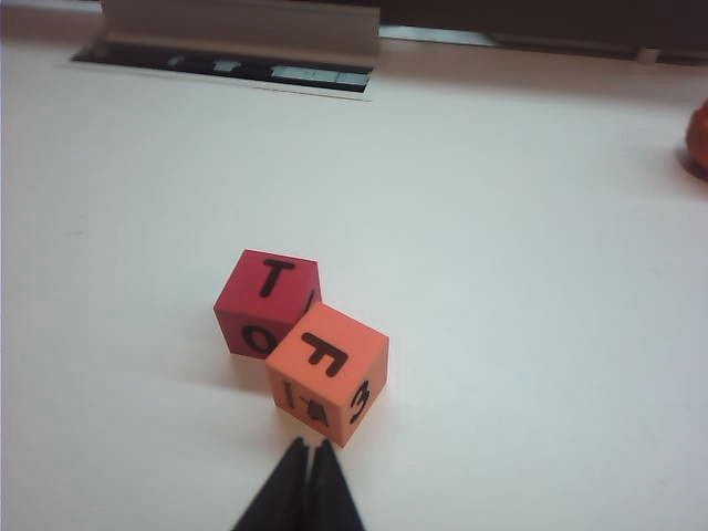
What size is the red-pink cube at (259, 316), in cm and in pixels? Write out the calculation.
Actual size ≈ 7.3 cm
Opposite edges: (239, 354), (292, 257)
Apparent size = sqrt((292 - 239)^2 + (354 - 257)^2) = 111 px
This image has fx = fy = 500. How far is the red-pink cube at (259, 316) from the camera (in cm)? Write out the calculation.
Distance from the camera = focal length * actual size / apparent size = 500 * 7.3 / 111 = 32.9 cm
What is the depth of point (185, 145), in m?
0.499
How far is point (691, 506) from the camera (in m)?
0.271
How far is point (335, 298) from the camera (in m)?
0.368
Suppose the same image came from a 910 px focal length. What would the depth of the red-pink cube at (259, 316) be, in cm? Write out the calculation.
Distance from the camera = focal length * actual size / apparent size = 910 * 7.3 / 111 = 59.8 cm
